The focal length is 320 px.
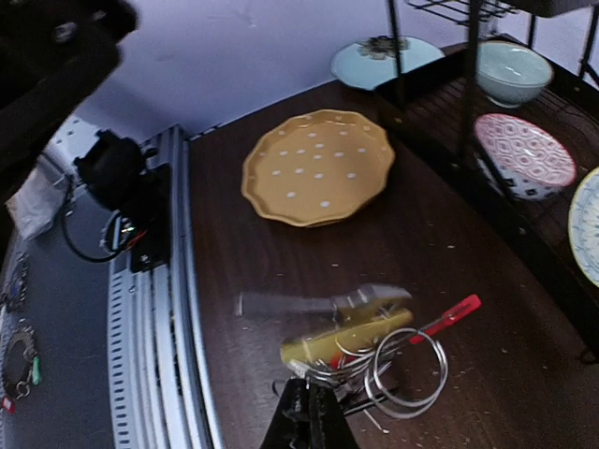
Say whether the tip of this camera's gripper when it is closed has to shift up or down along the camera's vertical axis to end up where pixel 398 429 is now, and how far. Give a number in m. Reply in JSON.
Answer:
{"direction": "down", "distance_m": 0.128}

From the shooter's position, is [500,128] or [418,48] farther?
[418,48]

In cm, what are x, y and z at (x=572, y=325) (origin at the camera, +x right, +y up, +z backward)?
(26.3, -10.2, -22.2)

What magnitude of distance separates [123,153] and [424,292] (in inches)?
14.96

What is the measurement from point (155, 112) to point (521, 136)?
60.1 centimetres

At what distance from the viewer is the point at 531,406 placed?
0.201 metres

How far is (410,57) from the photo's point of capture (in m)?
0.496

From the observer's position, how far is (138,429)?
0.278 m

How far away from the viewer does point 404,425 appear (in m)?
0.230

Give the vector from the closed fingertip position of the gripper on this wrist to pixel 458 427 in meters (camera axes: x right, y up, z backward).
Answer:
(0.133, -0.124, -0.123)

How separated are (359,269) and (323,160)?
15.7 cm

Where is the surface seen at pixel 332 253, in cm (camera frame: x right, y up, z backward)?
(3.1, -3.4, -34.3)

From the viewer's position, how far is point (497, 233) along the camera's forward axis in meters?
0.289

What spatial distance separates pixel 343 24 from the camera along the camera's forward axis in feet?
1.671

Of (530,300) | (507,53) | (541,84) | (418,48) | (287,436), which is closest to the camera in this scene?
(287,436)

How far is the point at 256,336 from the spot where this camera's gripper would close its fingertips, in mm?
236

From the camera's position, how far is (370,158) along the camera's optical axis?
388mm

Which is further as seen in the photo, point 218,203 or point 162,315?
point 218,203

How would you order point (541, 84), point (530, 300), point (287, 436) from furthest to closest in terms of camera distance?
point (541, 84) > point (530, 300) > point (287, 436)

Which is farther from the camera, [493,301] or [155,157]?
[155,157]

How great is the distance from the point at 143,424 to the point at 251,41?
23.53 inches

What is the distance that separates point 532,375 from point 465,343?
76mm

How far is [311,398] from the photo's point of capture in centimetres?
7.9

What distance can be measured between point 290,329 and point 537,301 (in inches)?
9.98

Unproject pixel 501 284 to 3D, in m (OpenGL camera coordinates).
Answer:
(0.196, -0.063, -0.270)

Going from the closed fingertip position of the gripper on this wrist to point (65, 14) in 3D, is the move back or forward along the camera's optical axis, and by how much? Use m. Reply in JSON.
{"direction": "back", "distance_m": 0.024}

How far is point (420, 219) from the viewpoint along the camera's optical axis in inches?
13.17
